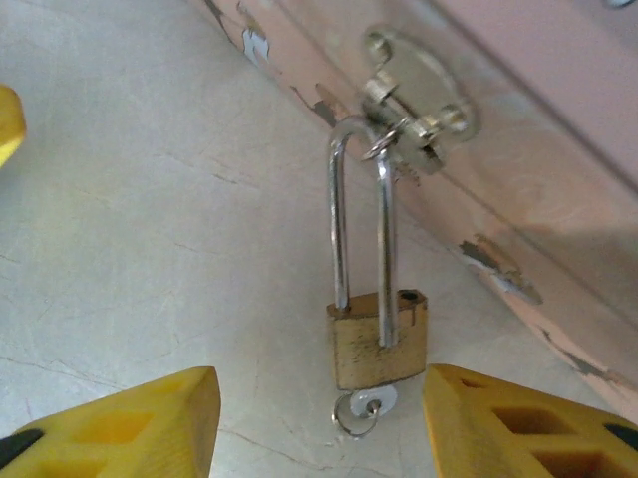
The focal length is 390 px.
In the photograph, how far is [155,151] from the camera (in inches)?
5.46

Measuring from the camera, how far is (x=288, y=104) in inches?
5.45

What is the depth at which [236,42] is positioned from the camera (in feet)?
0.44

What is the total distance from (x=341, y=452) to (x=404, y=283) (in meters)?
0.06

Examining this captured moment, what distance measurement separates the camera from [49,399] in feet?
0.44

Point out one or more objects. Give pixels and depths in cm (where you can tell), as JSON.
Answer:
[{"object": "padlock", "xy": [379, 340], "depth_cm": 11.3}, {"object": "pink box", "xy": [558, 130]}, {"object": "clasp", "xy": [414, 111]}, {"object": "key", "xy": [361, 406], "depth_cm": 12.9}]

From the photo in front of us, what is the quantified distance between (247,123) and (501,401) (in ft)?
0.37

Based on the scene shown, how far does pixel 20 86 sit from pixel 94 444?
0.14m

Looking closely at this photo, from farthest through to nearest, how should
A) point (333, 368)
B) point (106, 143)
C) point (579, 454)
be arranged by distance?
point (106, 143) → point (333, 368) → point (579, 454)

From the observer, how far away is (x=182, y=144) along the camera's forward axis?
0.14 meters

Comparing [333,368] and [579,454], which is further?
[333,368]

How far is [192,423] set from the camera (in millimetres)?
77

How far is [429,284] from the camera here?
132 mm

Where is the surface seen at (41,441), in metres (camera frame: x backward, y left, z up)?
(-0.062, 0.044, -0.032)

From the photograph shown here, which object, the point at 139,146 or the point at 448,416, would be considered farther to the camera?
the point at 139,146

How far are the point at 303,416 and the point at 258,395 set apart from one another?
17mm

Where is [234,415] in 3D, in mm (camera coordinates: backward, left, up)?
(-131, 27, -59)

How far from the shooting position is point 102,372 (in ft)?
0.44
